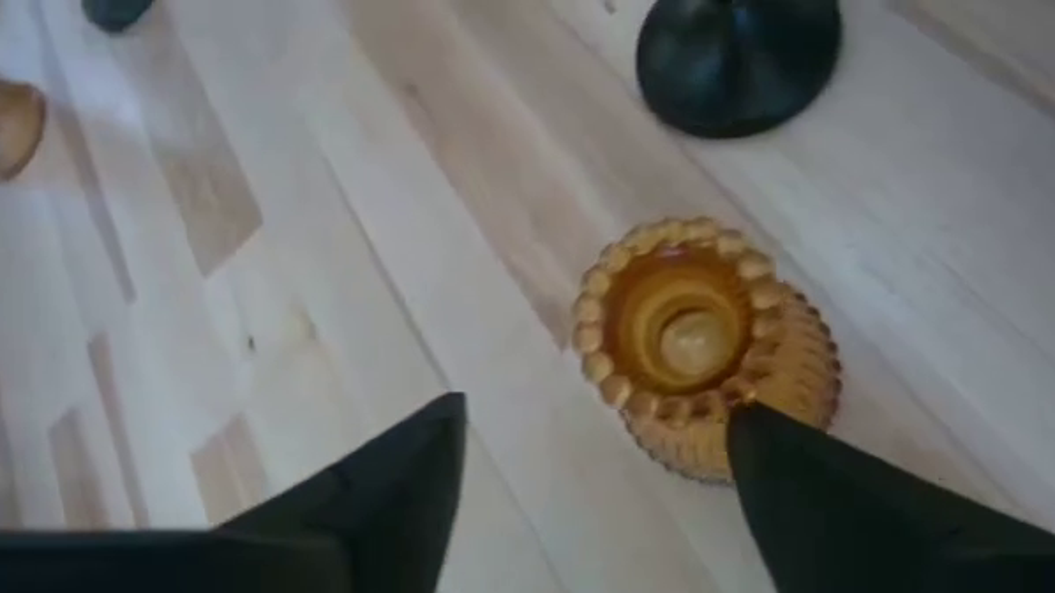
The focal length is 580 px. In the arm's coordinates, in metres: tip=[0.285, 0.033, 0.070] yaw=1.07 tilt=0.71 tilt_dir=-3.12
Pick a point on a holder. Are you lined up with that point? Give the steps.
Holder: at (703, 345)
Spot straight below the gripper: (598, 417)
Offset right in the image: about 0.020 m
Offset up in the image: about 0.014 m
Image right, in the arm's axes = (cos(yaw), sin(yaw)) = (cos(1.07), sin(1.07)) = (0.480, 0.877)
Image up, in the arm's axes = (-sin(yaw), cos(yaw)) = (-0.877, 0.480)
Move = offset right * image right + offset up * image up = 0.020 * (0.480, 0.877) + 0.014 * (-0.877, 0.480) = (-0.003, 0.024) m
New position = tip + move = (0.285, 0.033) + (-0.003, 0.024) = (0.282, 0.057) m
Distance to move = sqrt((-0.003)^2 + 0.024^2) = 0.024 m
Lined up (within 0.02 m)? 0.024 >= 0.02, so no
